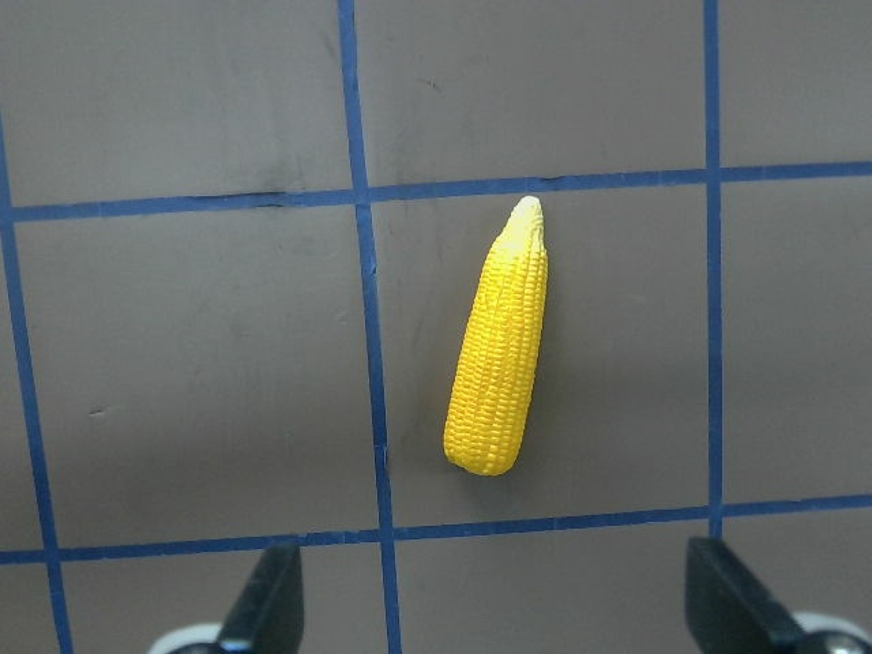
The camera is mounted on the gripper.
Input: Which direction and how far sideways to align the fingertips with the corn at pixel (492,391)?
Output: 2.0 centimetres to the right.
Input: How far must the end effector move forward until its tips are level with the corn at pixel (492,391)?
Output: About 23.4 centimetres, forward only.
